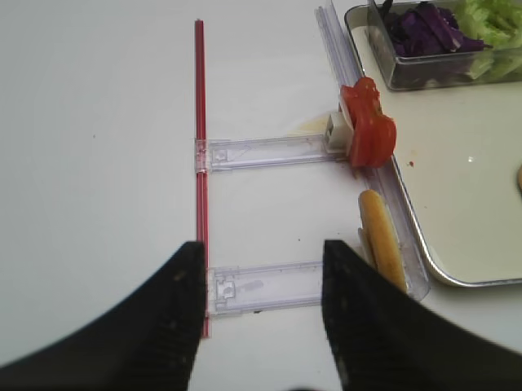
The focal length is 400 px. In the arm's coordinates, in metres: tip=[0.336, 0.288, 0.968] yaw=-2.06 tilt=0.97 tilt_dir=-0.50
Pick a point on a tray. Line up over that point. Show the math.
Tray: at (459, 156)
Where the gripper would land: (258, 376)
Error right in the image ≈ 0.203 m
Error up in the image ≈ 0.197 m
Image right, in the arm's axes = (cos(yaw), sin(yaw)) = (cos(-2.06), sin(-2.06)) = (-0.470, -0.883)
Image up, in the arm's axes = (-sin(yaw), cos(yaw)) = (0.883, -0.470)
Move = error right × image right + error up × image up = 0.203 × (-0.470, -0.883) + 0.197 × (0.883, -0.470) = (0.079, -0.272) m
New position = tip + move = (0.336, 0.288) + (0.079, -0.272) = (0.415, 0.016) m
Distance to move = √(0.079² + (-0.272)²) = 0.283 m
Already lined up (within 0.02 m)? 0.283 ≥ 0.02, so no
